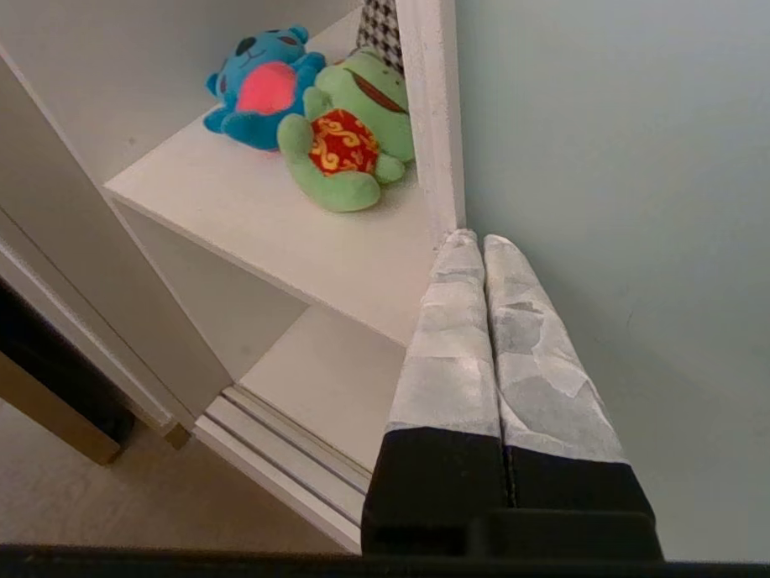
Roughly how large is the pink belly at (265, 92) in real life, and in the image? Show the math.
True span ~ 5.5 cm
Opposite edges: (264, 113), (268, 63)
Span in pixels = sqrt((268 - 264)**2 + (113 - 63)**2) = 50 px
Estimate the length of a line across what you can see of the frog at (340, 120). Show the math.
True span ~ 12.4 cm
Opposite edges: (308, 88), (399, 180)
Span in pixels = sqrt((399 - 308)**2 + (180 - 88)**2) = 129 px
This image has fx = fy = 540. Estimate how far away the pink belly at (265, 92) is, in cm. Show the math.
Depth = focal length * true span / span in pixels = 540 * 5.5 / 50 = 59.4 cm
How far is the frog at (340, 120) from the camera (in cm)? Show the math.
Depth = focal length * true span / span in pixels = 540 * 12.4 / 129 = 51.9 cm
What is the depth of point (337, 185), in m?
0.498
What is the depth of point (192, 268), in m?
0.744
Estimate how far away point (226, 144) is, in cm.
63.3
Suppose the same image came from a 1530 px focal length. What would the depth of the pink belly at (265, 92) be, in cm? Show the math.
Depth = focal length * true span / span in pixels = 1530 * 5.5 / 50 = 168.3 cm
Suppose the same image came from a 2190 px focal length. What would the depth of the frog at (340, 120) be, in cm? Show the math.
Depth = focal length * true span / span in pixels = 2190 * 12.4 / 129 = 210.5 cm
